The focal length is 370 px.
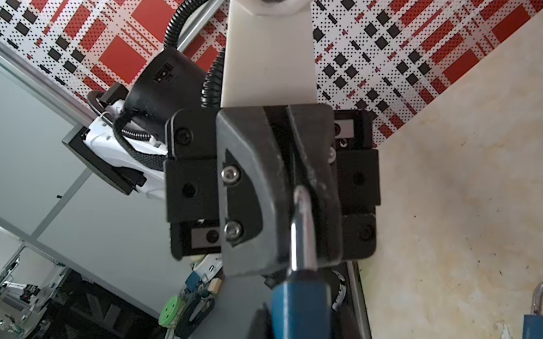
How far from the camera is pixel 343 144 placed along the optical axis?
18.3cm

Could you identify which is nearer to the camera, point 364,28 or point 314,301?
point 314,301

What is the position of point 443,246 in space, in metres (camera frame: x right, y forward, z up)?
(0.230, 0.489, -0.094)

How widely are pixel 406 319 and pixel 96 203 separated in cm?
77.8

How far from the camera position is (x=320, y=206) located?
0.102m

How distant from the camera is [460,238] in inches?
18.69

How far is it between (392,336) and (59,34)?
0.759m

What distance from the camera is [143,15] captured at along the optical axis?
2.281ft

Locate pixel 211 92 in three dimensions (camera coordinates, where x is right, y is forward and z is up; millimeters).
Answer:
(-30, 190, 38)

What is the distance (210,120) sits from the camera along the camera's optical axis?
163 mm

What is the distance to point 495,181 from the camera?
0.478 meters

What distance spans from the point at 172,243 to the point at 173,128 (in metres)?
0.052

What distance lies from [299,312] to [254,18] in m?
0.123

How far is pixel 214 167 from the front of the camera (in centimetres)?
16.9

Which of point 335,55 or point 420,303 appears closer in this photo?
point 420,303

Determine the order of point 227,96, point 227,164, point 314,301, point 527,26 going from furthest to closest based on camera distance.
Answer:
point 527,26
point 227,96
point 227,164
point 314,301

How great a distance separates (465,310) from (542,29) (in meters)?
0.448

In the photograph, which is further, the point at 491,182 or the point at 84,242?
the point at 84,242

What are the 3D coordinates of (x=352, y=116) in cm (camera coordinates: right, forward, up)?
(4.2, 18.4, 2.6)

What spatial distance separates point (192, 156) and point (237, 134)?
0.037 metres

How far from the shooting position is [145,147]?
400mm

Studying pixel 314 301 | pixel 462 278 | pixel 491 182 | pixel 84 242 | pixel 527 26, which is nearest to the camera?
pixel 314 301

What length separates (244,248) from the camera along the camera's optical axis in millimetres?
137
